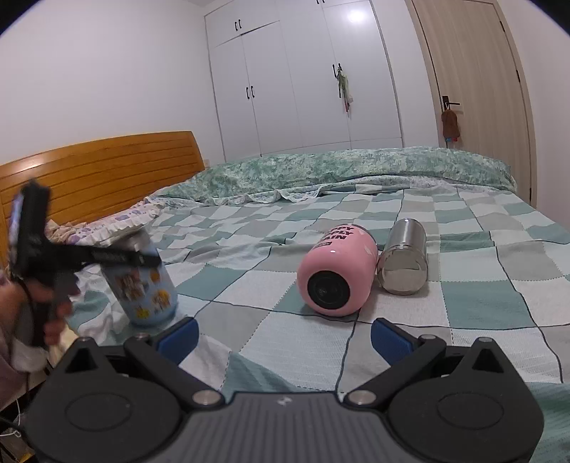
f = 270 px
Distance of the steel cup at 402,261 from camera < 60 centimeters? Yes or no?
yes
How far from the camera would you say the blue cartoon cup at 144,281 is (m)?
Somewhere near 0.277 meters.
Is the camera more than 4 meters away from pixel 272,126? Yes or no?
no
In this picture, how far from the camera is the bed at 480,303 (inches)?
The camera is 9.4 inches from the bed at 480,303.
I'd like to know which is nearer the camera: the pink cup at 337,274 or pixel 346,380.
Pixel 346,380 is closest.
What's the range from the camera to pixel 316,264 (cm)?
26.9 centimeters.
